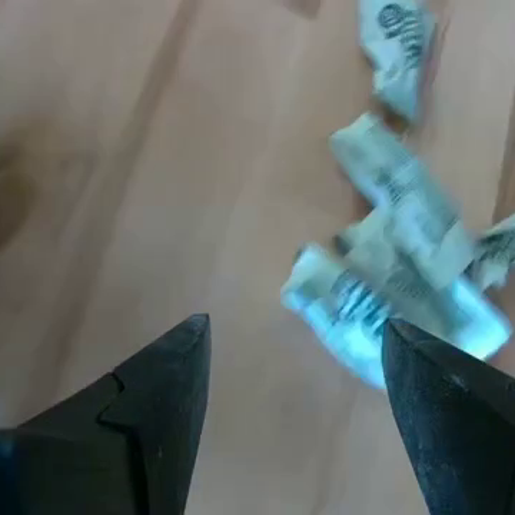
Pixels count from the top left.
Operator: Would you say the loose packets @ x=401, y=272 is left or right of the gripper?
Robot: Right.
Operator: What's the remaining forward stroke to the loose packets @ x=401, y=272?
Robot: 4.1 cm.
